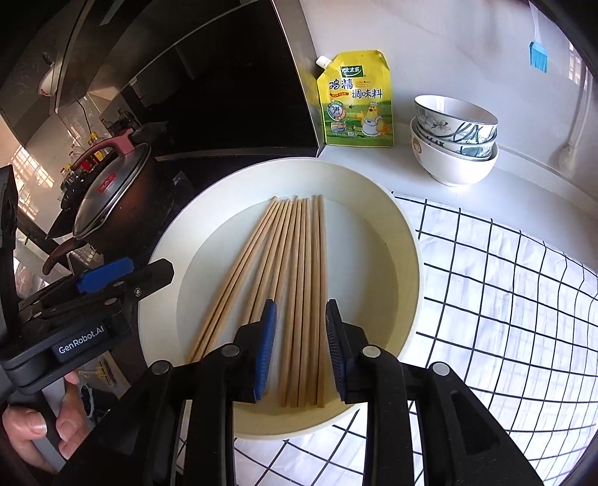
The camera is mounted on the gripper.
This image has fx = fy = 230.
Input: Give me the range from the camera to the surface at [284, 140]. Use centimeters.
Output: 38.8 cm
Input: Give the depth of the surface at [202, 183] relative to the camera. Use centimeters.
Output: 44.3 cm
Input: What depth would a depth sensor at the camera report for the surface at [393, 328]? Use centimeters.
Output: 19.0 cm
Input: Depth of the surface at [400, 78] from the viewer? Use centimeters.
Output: 25.6 cm
